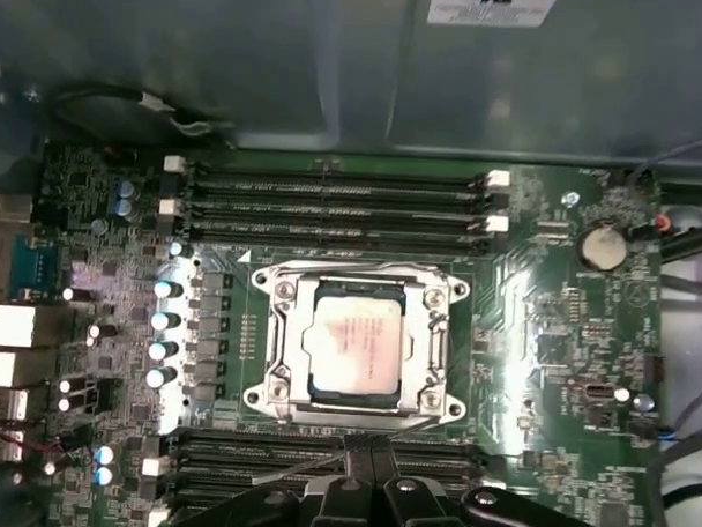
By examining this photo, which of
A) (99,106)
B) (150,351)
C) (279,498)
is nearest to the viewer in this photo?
(279,498)

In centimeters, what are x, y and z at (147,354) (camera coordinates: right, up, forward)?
(-9.7, -4.3, 21.4)

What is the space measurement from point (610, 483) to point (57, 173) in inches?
11.86

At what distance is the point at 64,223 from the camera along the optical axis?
8.65 inches

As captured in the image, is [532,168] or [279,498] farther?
[532,168]

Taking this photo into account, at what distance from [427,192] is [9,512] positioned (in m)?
0.238

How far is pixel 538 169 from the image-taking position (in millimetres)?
224

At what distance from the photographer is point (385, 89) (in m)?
0.164

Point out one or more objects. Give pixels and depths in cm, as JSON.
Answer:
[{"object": "small square pale silver-topped cpu", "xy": [361, 343], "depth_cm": 20.7}, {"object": "metal-framed socket", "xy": [277, 390], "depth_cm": 20.8}]

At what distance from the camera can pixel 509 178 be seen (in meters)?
0.224

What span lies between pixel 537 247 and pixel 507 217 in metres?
0.029

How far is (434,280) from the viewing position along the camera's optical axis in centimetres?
21.5

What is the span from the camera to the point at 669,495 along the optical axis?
0.701ft

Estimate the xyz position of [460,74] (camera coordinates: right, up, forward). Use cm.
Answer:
(3.6, 6.2, 15.1)

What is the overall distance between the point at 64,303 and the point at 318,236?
0.127m

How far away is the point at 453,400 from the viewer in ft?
0.691

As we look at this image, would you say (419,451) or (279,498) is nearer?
(279,498)

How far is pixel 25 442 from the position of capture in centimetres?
19.8
